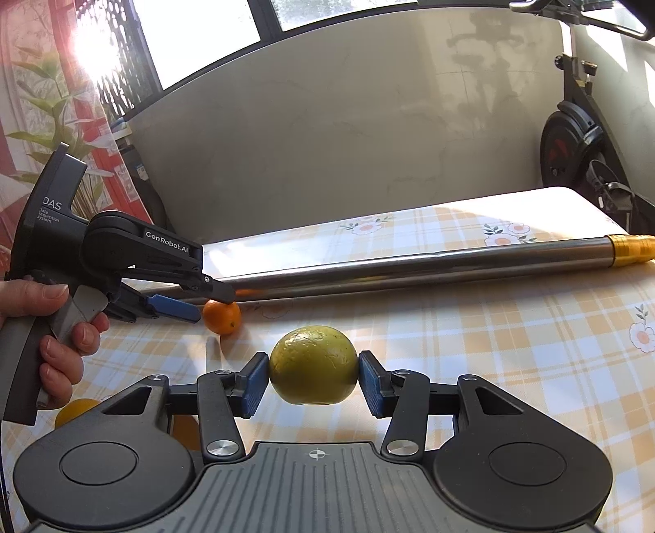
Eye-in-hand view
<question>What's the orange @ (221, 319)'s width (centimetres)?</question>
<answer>3.5 centimetres</answer>
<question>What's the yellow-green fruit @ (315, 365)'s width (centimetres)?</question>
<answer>3.7 centimetres</answer>
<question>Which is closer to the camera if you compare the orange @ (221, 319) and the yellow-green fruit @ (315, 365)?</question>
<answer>the yellow-green fruit</answer>
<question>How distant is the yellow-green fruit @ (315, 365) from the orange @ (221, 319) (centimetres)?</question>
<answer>16.7 centimetres</answer>
